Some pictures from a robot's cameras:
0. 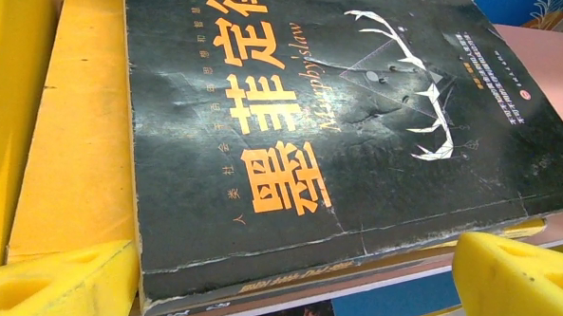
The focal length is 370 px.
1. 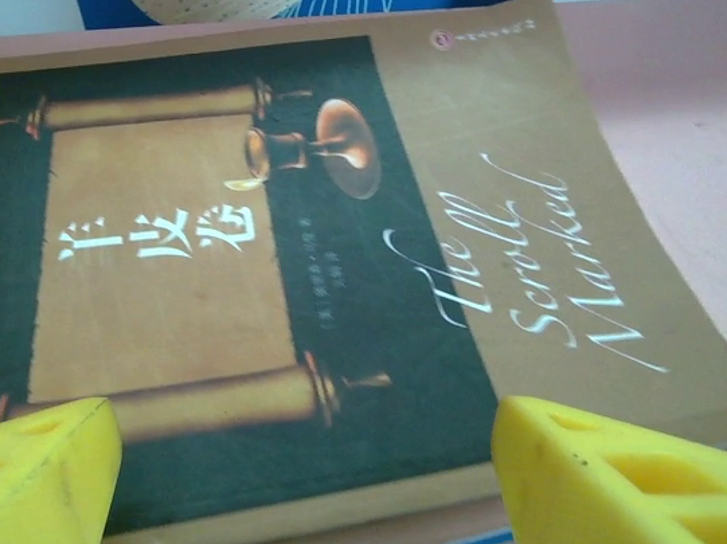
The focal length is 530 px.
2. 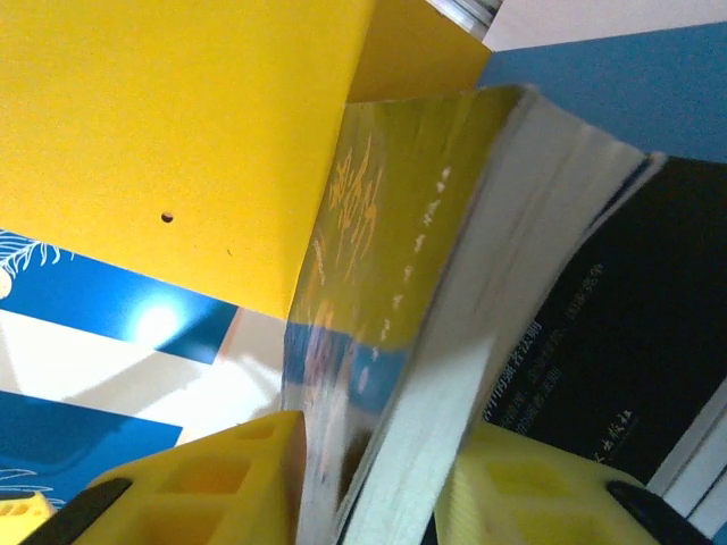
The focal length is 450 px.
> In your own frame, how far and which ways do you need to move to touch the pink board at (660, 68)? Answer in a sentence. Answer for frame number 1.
It needs 150 mm right, 37 mm up and 160 mm forward.
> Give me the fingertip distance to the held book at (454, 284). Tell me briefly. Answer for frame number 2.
Around 44 mm, I'd say.
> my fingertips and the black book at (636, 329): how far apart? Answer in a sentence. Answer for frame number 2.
I estimate 63 mm.
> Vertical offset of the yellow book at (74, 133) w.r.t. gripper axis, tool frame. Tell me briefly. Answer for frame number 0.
Around 10 mm up, I think.
